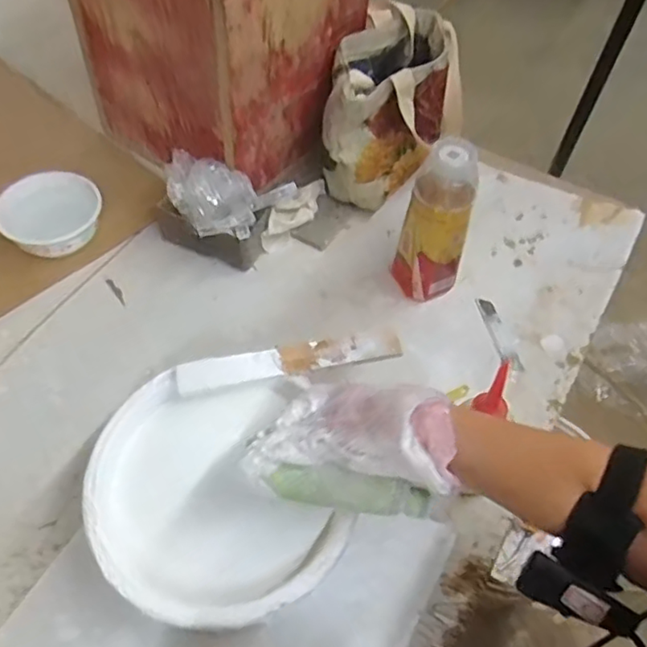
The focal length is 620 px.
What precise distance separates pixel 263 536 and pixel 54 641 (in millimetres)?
196

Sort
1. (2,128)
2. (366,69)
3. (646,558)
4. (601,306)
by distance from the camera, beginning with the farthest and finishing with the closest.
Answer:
1. (2,128)
2. (366,69)
3. (601,306)
4. (646,558)

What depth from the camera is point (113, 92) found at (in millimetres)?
784

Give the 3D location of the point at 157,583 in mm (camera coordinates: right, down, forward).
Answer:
(-126, 197, 467)

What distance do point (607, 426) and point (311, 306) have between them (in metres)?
0.945

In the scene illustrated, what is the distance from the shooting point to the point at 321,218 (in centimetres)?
78.8

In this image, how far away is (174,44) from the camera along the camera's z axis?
645mm

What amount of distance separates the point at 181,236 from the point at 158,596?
17.04 inches

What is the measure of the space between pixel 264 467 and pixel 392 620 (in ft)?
0.650

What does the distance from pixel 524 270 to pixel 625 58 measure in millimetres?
1711

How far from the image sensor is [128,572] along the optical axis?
1.530ft

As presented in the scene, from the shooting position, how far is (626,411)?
135.0 centimetres

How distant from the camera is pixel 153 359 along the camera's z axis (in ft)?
2.186

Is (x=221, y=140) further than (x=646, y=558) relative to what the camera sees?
Yes

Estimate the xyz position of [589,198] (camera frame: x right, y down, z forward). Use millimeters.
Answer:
(348, -164, 822)

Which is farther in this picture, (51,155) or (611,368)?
(611,368)

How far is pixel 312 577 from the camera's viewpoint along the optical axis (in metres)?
0.461

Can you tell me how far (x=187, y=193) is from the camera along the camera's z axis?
0.686m

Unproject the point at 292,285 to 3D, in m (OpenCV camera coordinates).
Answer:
(-0.037, -0.044, 0.727)

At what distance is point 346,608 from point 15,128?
74.9cm

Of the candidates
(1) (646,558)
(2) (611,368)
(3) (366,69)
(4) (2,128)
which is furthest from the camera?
(2) (611,368)

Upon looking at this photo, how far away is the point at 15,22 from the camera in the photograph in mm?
1020

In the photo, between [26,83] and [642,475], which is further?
[26,83]
